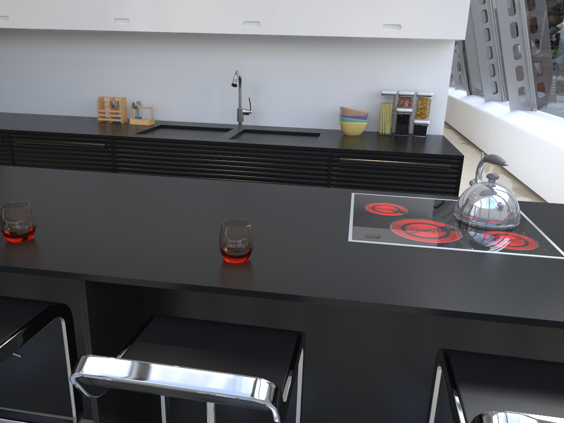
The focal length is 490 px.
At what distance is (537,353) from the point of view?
4.76 feet

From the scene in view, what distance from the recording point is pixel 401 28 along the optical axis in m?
3.18

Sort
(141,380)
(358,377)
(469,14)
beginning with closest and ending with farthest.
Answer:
(141,380) → (358,377) → (469,14)

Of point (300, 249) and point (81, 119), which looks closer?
point (300, 249)

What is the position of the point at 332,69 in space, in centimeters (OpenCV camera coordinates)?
(38, -106, 365)

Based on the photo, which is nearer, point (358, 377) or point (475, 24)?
point (358, 377)

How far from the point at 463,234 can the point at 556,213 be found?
1.70 ft

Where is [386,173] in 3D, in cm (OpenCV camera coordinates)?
(65, -24, 301)

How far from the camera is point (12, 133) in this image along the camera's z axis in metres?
3.33

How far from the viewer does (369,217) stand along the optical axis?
1.73m

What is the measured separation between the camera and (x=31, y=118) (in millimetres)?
3876

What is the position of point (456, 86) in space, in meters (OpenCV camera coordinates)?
(4.08, -2.92, 11.44)

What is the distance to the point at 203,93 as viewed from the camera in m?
3.85

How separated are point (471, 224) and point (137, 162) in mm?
2275

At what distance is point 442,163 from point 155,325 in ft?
7.25

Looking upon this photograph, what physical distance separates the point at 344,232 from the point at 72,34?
3.30 meters

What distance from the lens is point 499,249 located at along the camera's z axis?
4.81ft

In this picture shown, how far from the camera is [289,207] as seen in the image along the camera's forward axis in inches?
71.3

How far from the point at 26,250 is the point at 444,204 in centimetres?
146

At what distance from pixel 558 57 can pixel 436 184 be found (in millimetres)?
3928

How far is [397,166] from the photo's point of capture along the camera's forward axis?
299cm

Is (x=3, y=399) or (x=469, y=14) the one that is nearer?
(x=3, y=399)

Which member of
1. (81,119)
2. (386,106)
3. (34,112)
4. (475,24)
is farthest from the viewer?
(475,24)
